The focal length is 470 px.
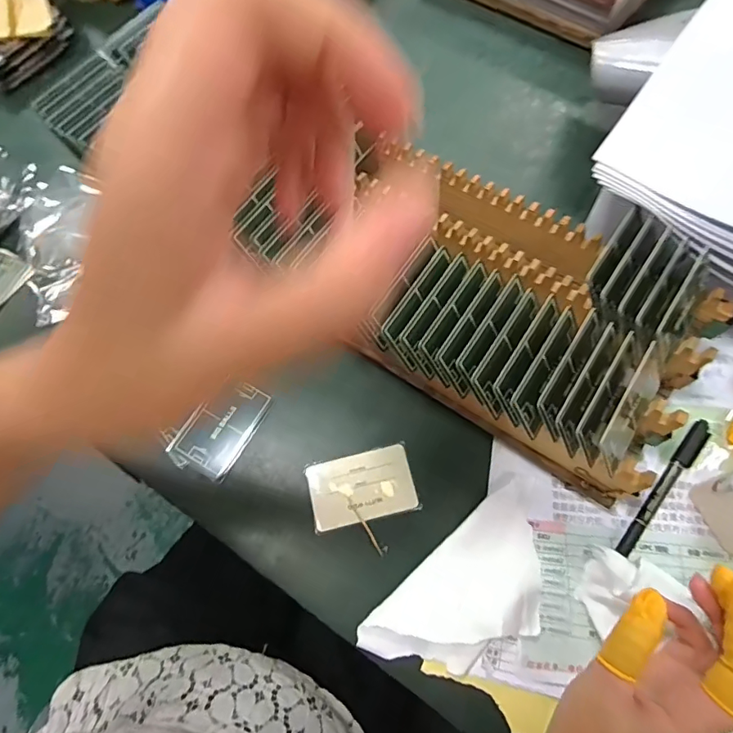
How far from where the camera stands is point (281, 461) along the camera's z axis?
15.98 inches

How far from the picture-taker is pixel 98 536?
1.104m

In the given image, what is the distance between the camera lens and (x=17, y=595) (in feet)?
3.484

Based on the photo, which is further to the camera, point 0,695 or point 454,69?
point 0,695

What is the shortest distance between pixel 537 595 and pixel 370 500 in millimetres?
143

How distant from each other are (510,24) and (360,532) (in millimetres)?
640

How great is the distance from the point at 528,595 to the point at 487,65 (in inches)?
22.70

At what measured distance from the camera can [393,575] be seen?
36.1 centimetres

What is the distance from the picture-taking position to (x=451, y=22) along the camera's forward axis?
23.44 inches

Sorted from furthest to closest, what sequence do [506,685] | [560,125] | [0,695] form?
1. [0,695]
2. [560,125]
3. [506,685]

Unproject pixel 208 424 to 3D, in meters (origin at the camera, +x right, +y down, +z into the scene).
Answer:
(-0.139, 0.051, 0.412)

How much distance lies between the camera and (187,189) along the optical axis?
3.95 inches

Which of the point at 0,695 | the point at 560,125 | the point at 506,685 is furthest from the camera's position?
the point at 0,695

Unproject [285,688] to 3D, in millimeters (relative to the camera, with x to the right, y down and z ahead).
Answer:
(-72, 286, 417)

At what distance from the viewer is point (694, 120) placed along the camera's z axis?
0.372 metres

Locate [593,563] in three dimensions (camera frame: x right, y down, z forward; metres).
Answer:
(0.172, 0.149, 0.356)

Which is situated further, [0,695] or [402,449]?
[0,695]

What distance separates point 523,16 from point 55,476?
132.9cm

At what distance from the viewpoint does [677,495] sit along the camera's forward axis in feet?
1.227

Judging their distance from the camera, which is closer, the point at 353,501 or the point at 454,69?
the point at 353,501

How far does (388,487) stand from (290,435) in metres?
0.096

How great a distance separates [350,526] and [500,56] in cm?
57.4

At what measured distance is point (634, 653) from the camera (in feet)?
0.833
